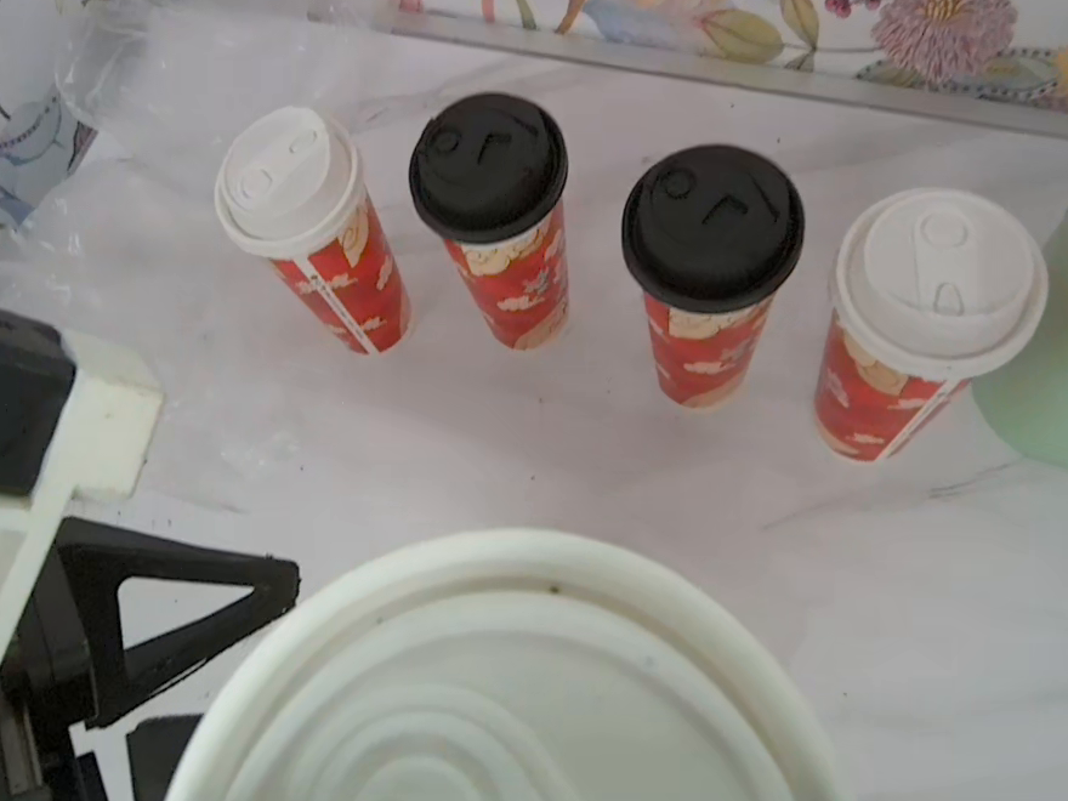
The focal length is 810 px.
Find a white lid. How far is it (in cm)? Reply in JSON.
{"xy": [941, 284], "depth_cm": 36.1}
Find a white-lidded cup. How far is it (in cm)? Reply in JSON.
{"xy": [294, 198], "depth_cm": 45.1}
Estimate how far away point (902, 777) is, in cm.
45.1
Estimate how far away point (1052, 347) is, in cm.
42.7
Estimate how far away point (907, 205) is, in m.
0.38
